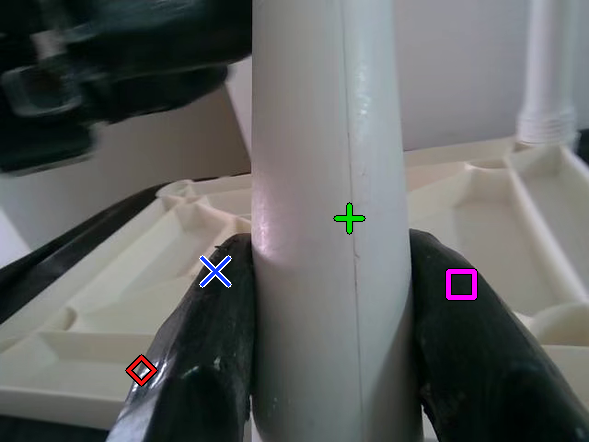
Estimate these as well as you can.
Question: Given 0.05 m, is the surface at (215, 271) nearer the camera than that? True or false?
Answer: False.

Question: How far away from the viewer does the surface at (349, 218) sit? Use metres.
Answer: ~0.068 m.

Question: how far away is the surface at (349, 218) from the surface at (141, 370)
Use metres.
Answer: ~0.043 m.

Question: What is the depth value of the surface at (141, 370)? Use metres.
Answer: ~0.060 m.

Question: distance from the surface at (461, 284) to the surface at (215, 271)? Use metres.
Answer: ~0.045 m.

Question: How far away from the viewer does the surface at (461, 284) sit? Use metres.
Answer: ~0.064 m.

